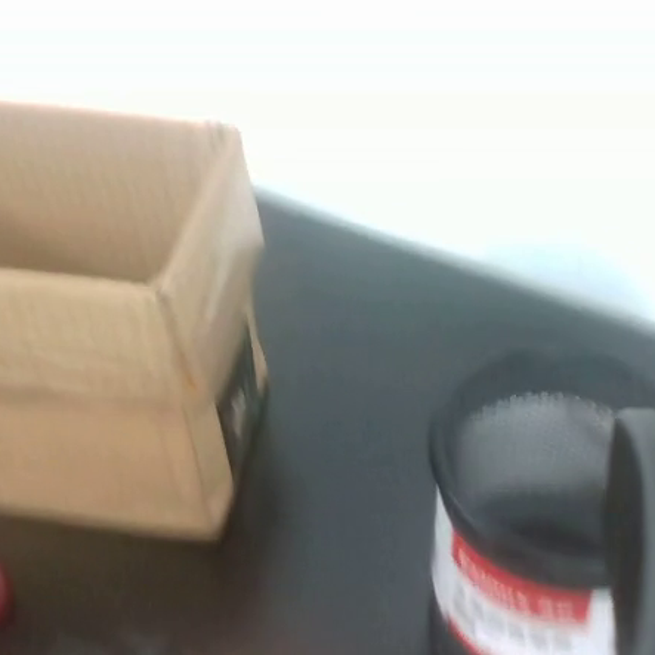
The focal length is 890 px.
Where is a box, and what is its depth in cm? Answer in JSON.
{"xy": [105, 360], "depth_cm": 31.1}
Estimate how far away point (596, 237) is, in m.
0.47
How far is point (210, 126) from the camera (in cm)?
36.1
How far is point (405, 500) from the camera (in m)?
0.39
